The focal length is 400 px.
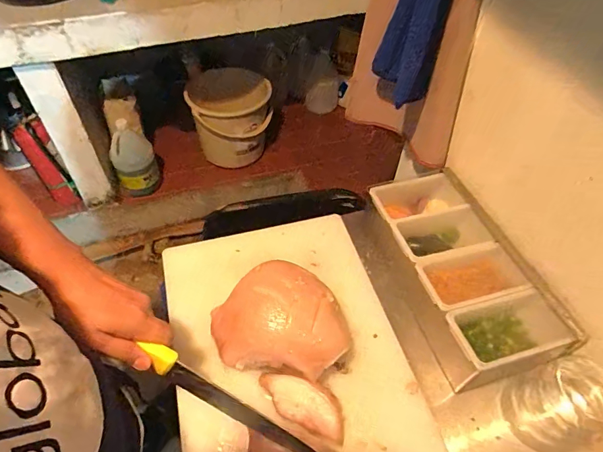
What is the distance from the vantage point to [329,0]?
3.504 ft

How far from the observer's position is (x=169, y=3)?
100.8cm

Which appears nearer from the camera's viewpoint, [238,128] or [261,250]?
[261,250]

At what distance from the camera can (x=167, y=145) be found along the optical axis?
1.72m

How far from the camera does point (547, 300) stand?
0.52m

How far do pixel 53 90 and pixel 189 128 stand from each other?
0.71 metres

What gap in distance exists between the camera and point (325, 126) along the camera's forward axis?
5.779 feet

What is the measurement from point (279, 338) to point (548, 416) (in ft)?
1.07

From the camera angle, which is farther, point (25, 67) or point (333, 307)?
point (25, 67)

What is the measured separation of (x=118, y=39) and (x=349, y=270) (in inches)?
33.68

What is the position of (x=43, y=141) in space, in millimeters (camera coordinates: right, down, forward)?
(-790, -257, 1168)

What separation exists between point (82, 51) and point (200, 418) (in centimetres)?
95.2

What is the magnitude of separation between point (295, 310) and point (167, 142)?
1446 millimetres

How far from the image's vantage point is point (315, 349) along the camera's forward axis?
0.47 m

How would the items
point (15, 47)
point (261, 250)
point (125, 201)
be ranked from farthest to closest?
point (125, 201), point (15, 47), point (261, 250)

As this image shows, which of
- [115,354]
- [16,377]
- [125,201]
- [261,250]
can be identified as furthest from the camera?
[125,201]

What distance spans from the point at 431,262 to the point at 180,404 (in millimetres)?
377

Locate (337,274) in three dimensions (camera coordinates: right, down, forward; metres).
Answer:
(0.052, 0.073, 0.605)

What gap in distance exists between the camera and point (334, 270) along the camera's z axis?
61.0 cm

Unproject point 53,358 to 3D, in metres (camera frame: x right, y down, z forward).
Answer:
(-0.177, 0.095, 0.273)

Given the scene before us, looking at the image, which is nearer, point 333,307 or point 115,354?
point 115,354

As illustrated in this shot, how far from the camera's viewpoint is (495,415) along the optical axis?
51.0cm

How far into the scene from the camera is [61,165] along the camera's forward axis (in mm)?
1225
